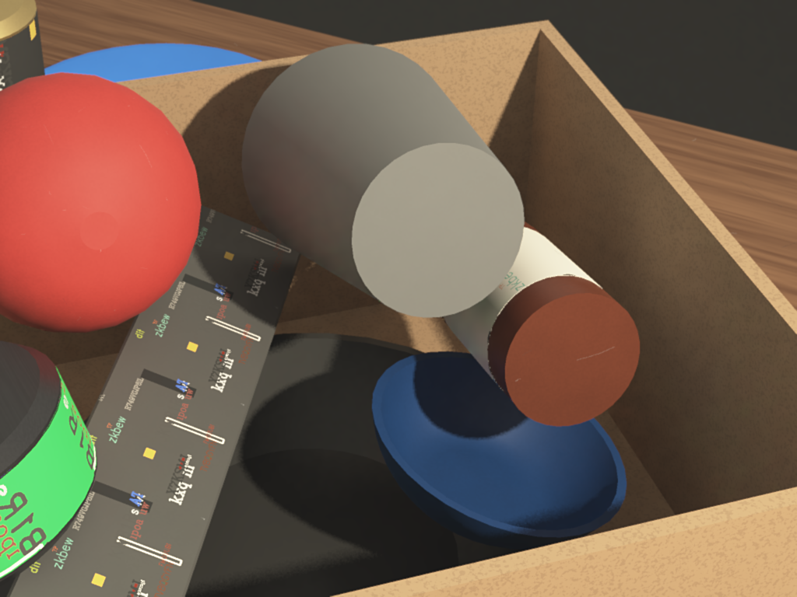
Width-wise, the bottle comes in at 51 mm.
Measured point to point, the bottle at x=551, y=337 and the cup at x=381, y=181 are 73 mm apart.
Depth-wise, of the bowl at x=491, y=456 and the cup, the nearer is the cup.
